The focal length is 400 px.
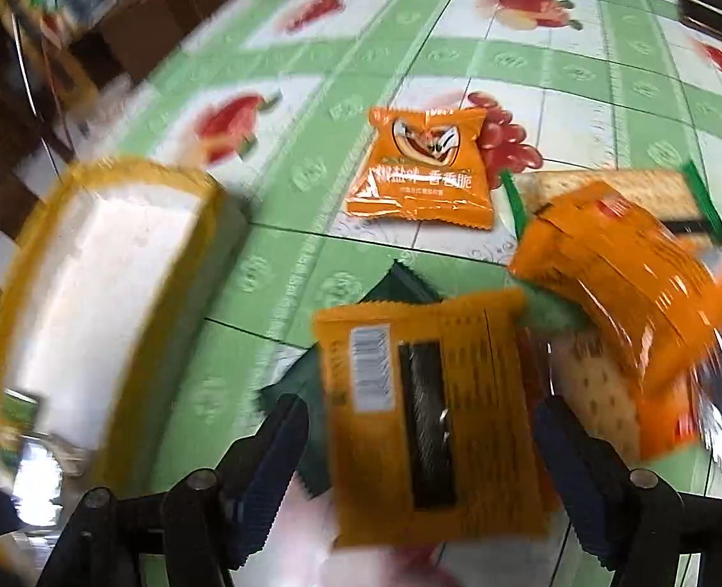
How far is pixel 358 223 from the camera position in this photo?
197 millimetres

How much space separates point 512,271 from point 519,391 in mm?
54

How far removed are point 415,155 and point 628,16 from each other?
29.2 cm

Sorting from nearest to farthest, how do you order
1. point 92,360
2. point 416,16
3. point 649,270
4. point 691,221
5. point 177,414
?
point 649,270 < point 691,221 < point 177,414 < point 92,360 < point 416,16

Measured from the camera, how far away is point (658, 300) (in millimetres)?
101

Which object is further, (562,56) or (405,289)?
(562,56)

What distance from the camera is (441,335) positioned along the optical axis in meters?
0.135

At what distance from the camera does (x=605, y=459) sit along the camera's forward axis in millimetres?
73

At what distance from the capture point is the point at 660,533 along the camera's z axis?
1.84 inches

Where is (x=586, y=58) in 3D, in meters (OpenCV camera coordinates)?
(0.157, -0.174, 0.214)

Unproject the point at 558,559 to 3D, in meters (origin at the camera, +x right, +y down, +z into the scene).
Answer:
(0.072, 0.104, 0.112)

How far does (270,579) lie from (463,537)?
0.090 meters

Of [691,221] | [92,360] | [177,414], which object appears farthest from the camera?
[92,360]

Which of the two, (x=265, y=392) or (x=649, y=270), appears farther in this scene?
(x=265, y=392)

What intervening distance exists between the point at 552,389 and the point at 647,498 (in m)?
0.068

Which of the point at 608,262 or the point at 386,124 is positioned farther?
the point at 386,124

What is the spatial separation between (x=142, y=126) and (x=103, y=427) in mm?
272

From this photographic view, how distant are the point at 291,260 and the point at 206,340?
0.201ft

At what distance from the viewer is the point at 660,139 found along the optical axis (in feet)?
0.569

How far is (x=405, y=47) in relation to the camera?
25.8 centimetres

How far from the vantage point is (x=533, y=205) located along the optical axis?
0.514 feet

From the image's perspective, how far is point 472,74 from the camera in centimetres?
22.7

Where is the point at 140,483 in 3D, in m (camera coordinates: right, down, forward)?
(-0.115, 0.093, 0.160)
